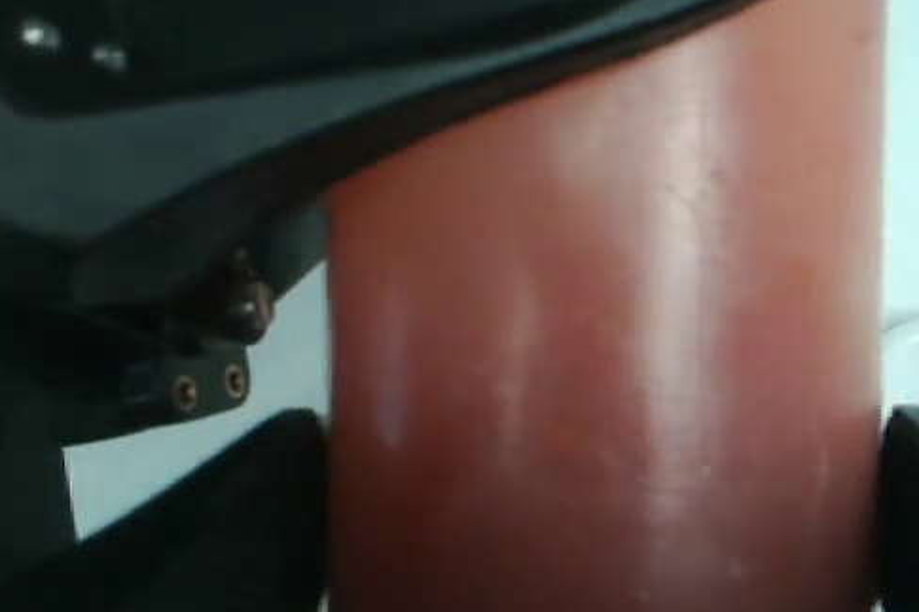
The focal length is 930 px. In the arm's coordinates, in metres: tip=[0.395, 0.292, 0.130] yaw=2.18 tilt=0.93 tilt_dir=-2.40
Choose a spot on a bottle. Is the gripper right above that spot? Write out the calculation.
Bottle: pixel (609, 412)
Spot straight below the gripper: (600, 522)
Gap right in the picture ≈ 0.007 m
Gap up in the picture ≈ -0.004 m
Picture right, in the arm's axes = (cos(yaw), sin(yaw)) = (cos(2.18), sin(2.18)) = (-0.572, 0.820)
Picture up, in the arm's axes = (-sin(yaw), cos(yaw)) = (-0.820, -0.572)
Move = gap right × picture right + gap up × picture up = 0.007 × (-0.572, 0.820) + (-0.004) × (-0.820, -0.572) = (-0.001, 0.008) m
Goal = tip + move = (0.395, 0.292) + (-0.001, 0.008) = (0.394, 0.300) m
Length of the move = √((-0.001)² + 0.008²) = 0.008 m
Lined up (within 0.02 m)? 0.008 < 0.02, so yes
